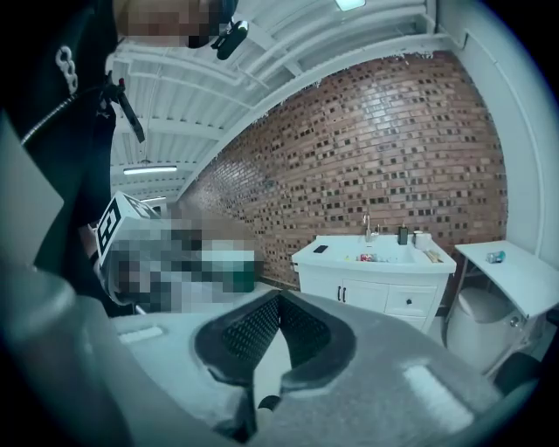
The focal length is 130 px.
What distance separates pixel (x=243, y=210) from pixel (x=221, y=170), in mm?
1012 millimeters
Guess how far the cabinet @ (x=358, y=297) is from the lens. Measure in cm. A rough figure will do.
74 centimeters
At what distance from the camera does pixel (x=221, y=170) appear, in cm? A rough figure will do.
233 centimeters
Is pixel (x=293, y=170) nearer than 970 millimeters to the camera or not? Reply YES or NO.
NO
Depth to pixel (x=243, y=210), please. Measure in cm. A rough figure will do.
209 centimeters
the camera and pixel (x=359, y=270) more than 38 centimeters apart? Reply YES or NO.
YES
